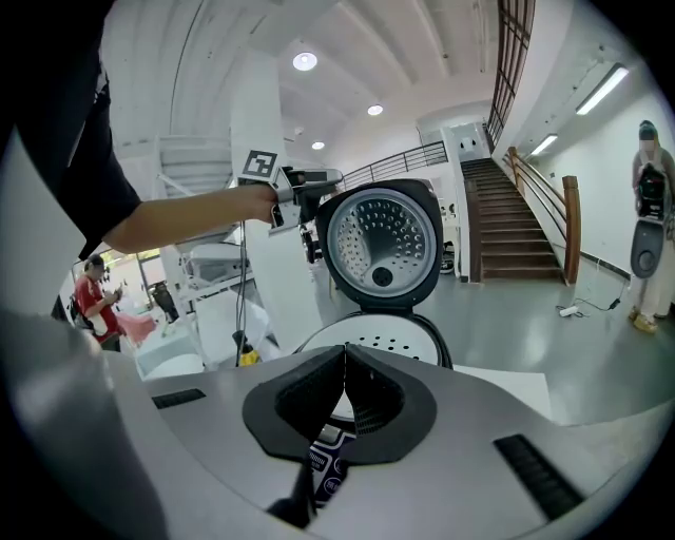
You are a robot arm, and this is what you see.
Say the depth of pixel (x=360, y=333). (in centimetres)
Close to 33.9 cm.
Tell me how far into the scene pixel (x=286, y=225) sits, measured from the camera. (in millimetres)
Pixel (x=286, y=225) sits about 266 mm away.
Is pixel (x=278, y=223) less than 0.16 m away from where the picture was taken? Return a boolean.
False
